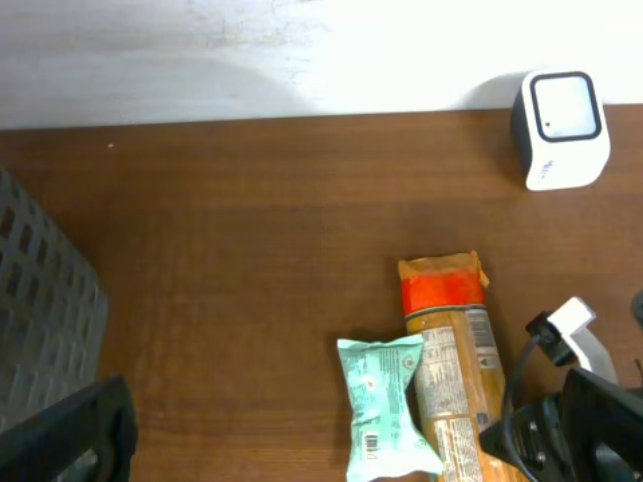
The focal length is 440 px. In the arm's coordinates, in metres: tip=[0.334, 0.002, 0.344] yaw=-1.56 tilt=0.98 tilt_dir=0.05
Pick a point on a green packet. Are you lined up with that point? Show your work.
Green packet: at (391, 450)
Spot straight below the gripper: (369, 470)
Offset right in the image ≈ 0.020 m
Offset up in the image ≈ 0.015 m
Image right, in the arm's axes = (cos(yaw), sin(yaw)) = (cos(-1.56), sin(-1.56)) = (0.011, -1.000)
Image up, in the arm's axes = (-sin(yaw), cos(yaw)) = (1.000, 0.011)
Move = offset right · image right + offset up · image up = 0.020 · (0.011, -1.000) + 0.015 · (1.000, 0.011) = (0.015, -0.020) m
New position = tip + move = (0.334, 0.002) + (0.015, -0.020) = (0.349, -0.018) m
Distance to move = √(0.015² + (-0.020)²) = 0.025 m
Lined up (within 0.02 m)? 0.025 ≥ 0.02, so no
